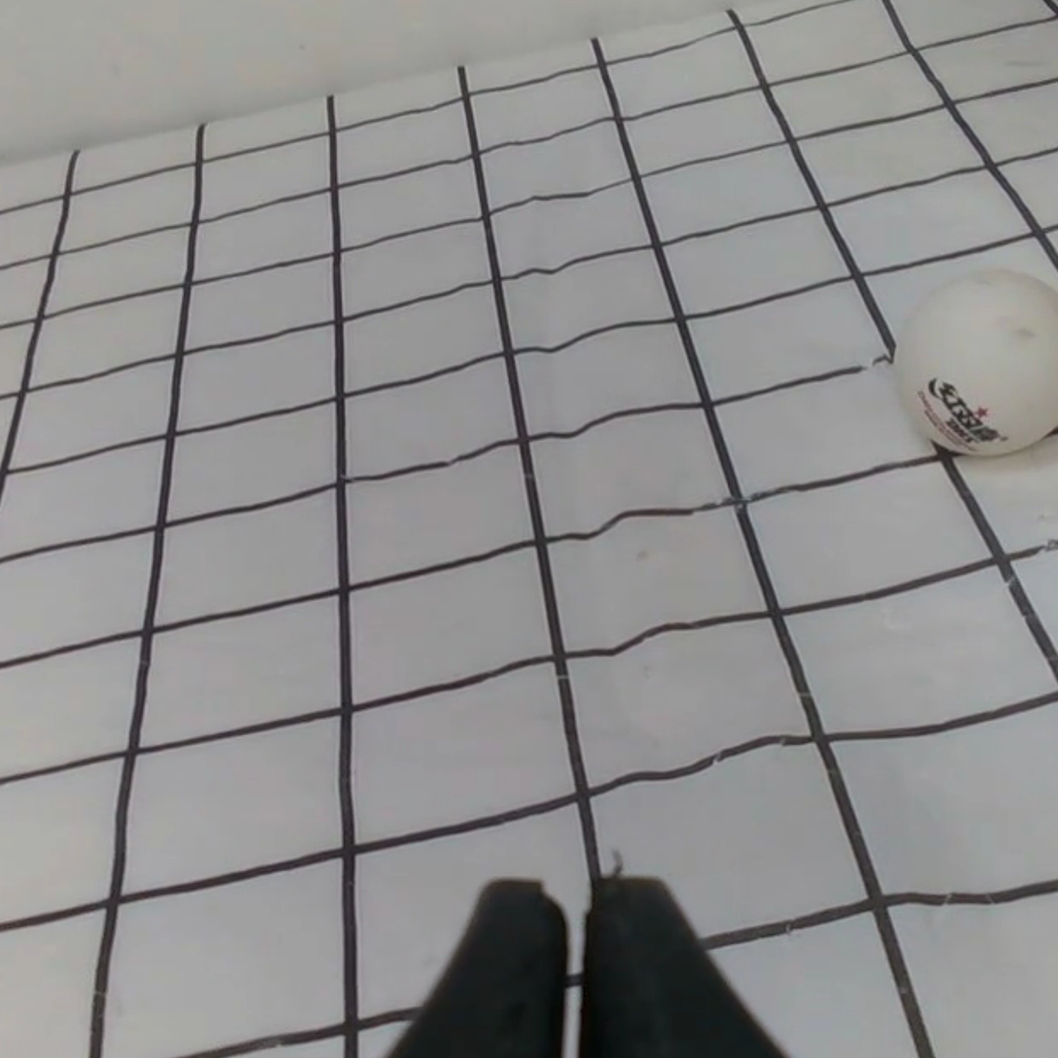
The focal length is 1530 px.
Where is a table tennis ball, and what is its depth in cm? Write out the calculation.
Position in the image: (989, 354)
Edges: (957, 281), (1023, 446)
Apparent span = √((1023 - 957)² + (446 - 281)²) = 178 px
Physical span ≈ 3.8 cm
Depth = focal length · physical span / apparent span = 1530 · 3.8 / 178 = 32.7 cm
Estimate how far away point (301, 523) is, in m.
0.371
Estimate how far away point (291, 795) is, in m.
0.307
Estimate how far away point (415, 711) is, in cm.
31.8
